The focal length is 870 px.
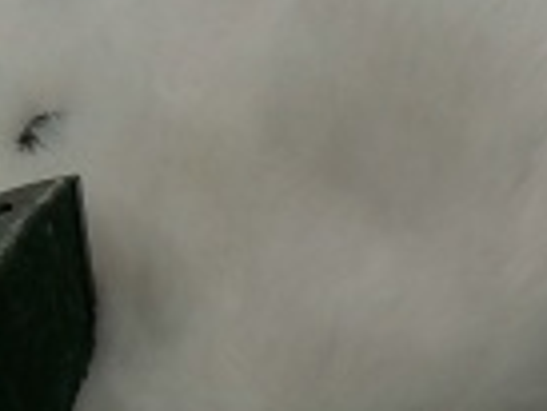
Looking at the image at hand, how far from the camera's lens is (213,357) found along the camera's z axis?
3.86 inches

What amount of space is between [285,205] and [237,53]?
1.26 inches

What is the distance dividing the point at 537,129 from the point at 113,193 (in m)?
0.05

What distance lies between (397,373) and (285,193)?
0.083 feet

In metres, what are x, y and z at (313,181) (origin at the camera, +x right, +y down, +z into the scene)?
(0.005, -0.003, 0.105)

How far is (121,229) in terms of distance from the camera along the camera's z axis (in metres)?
0.11

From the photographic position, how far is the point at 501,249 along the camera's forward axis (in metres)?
0.10

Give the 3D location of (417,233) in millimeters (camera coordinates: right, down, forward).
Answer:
(18, 4, 107)

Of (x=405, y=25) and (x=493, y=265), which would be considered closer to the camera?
(x=493, y=265)

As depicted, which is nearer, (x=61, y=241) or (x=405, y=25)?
(x=61, y=241)

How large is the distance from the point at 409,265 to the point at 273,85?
0.094 feet

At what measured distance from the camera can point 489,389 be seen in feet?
0.32

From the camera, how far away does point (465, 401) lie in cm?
9.6

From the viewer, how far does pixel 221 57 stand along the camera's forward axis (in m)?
0.13

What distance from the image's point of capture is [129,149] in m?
0.11

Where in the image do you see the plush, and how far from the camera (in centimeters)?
[145, 177], 11.0 centimeters

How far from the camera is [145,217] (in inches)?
4.22
